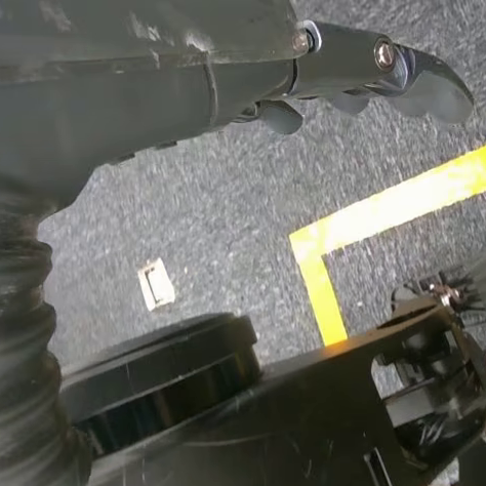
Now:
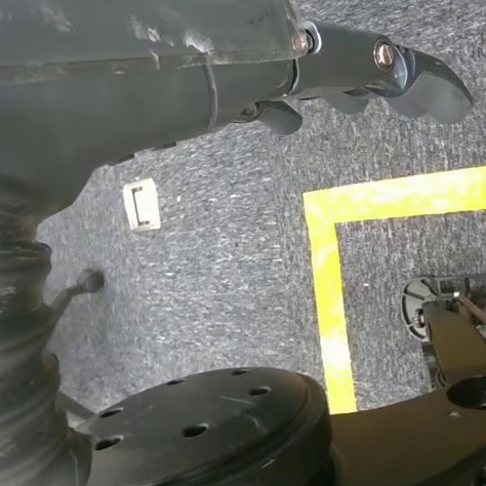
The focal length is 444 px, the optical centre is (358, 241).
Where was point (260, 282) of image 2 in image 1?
[269, 327]
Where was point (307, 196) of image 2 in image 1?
[292, 237]
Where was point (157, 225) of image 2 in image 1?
[171, 299]
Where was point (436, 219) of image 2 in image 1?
[404, 227]
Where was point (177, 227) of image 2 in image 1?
[189, 296]
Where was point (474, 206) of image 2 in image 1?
[433, 207]
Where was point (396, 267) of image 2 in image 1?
[381, 280]
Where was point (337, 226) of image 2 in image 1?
[324, 257]
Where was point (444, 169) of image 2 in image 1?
[400, 181]
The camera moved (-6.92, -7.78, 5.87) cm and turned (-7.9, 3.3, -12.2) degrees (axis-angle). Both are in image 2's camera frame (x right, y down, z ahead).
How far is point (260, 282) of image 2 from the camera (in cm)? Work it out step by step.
Same point in image 1: (269, 327)
Lens distortion: small
Without the rotation = (269, 327) rotated by (7.9, -3.3, 12.2) degrees = (234, 243)
Disparity in y = 243 - 282 = -39 px
Pixels from centre = 243 - 241 = 2 px
Depth = (focal length · move down - pixels from centre · move ahead) / disparity = (444 · (-7.78) - 2 · 5.87) / (-39) = (-3454.32 - 11.74) / (-39) = -3466.06 / (-39) = 88.9 cm
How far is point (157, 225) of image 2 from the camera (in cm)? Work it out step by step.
Same point in image 1: (171, 299)
Lens distortion: small
Without the rotation = (171, 299) rotated by (7.9, -3.3, 12.2) degrees = (139, 194)
Disparity in y = 194 - 225 = -31 px
Pixels from centre = 194 - 241 = -47 px
Depth = (focal length · move down - pixels from centre · move ahead) / disparity = (444 · (-7.78) - (-47) · 5.87) / (-31) = (-3454.32 - (-275.89)) / (-31) = -3178.43 / (-31) = 102.5 cm
